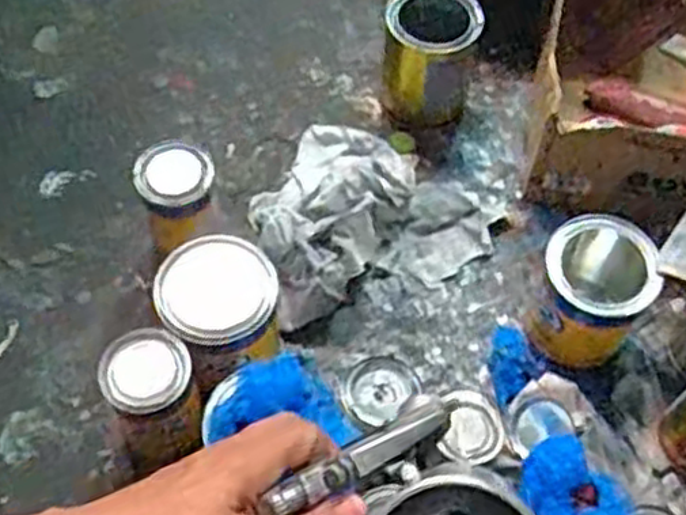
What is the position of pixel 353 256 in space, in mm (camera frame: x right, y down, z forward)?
(11, -1, 886)

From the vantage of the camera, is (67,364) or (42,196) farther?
(42,196)

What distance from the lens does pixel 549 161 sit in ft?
3.03

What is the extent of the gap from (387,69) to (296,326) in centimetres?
34.6

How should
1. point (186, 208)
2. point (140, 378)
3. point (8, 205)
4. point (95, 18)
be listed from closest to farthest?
point (140, 378) < point (186, 208) < point (8, 205) < point (95, 18)

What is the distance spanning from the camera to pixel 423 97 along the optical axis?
3.436 feet

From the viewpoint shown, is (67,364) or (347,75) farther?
(347,75)

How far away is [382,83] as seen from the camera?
41.43 inches

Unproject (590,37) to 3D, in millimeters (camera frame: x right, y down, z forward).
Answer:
(314, -280, 1111)

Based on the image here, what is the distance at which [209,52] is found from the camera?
1.08 metres

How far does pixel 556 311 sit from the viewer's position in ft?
2.70

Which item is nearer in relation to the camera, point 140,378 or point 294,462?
point 294,462

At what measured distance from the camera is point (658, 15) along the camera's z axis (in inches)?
43.07

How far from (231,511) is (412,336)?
500 mm

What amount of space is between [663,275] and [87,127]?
65.4cm

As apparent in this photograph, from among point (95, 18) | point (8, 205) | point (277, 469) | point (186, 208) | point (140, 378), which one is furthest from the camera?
point (95, 18)

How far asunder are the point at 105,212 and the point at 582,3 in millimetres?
620

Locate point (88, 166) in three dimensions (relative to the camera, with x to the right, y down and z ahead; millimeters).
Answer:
(-283, -101, 993)

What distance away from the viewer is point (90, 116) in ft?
3.40

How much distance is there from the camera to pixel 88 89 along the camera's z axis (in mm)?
1055

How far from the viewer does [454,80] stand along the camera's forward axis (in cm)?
106.0

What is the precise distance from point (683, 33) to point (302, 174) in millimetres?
526

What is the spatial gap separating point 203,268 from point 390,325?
22.1 centimetres
